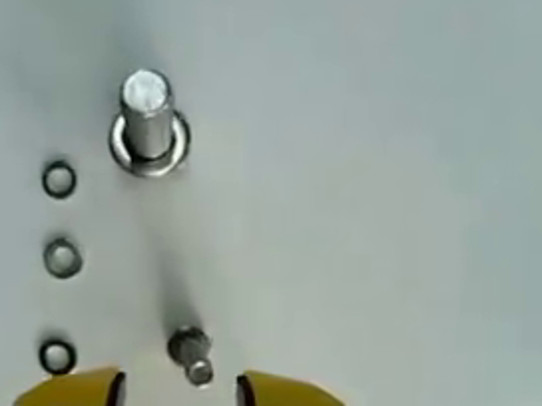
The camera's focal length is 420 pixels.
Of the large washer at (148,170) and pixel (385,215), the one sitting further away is pixel (385,215).
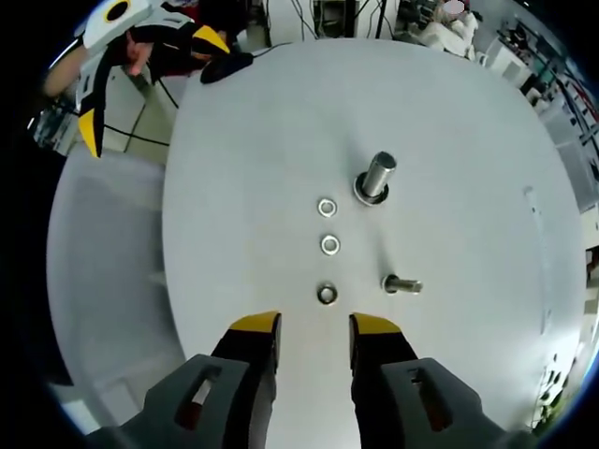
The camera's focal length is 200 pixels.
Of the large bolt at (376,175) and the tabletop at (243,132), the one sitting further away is the tabletop.
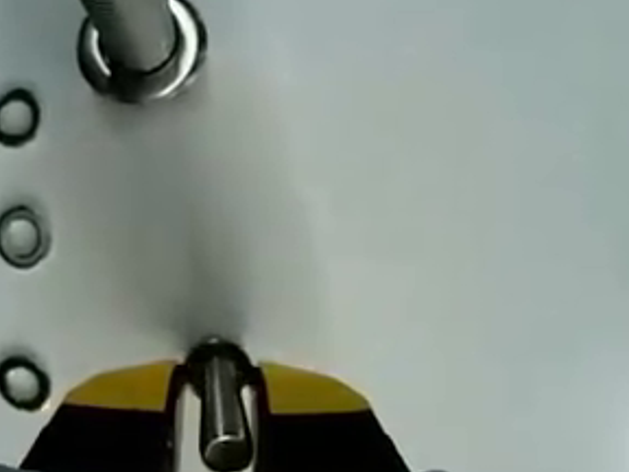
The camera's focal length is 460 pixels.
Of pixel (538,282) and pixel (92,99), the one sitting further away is pixel (538,282).
